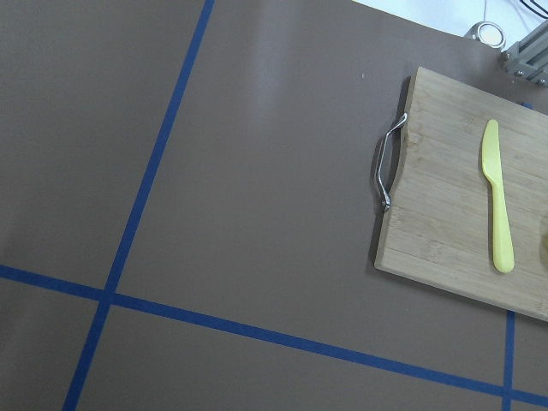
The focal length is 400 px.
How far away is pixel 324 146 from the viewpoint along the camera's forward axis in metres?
0.426

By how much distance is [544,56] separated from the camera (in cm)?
46.2

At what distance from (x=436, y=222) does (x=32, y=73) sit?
0.429 m

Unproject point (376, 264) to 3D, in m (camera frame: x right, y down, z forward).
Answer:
(0.101, 0.056, 0.395)

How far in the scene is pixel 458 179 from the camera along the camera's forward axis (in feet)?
1.410

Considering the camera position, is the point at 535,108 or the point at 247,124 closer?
the point at 247,124

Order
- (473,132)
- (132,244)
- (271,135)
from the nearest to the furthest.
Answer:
(132,244), (271,135), (473,132)

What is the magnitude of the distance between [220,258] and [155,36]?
9.62 inches

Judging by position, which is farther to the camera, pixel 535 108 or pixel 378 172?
pixel 535 108

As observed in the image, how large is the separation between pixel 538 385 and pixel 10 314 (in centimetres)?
50.5

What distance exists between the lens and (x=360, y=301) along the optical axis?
1.284 ft

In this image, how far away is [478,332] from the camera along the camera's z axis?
1.334 feet

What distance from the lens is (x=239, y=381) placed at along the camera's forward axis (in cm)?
35.3

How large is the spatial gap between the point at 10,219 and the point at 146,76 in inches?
7.33

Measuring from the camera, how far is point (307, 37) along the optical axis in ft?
1.496

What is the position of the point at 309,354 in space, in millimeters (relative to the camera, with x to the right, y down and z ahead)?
(33, 136, 370)

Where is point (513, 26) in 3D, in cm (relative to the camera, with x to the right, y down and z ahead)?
(39.9, -30.2, 66.1)

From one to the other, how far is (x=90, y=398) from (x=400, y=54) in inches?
18.84

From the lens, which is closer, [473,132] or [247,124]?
[247,124]

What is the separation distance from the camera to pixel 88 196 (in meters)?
0.367

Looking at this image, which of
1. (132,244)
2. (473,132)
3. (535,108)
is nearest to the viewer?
(132,244)

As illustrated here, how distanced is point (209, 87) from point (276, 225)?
0.529 ft

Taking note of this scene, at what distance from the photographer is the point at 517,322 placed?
16.46 inches
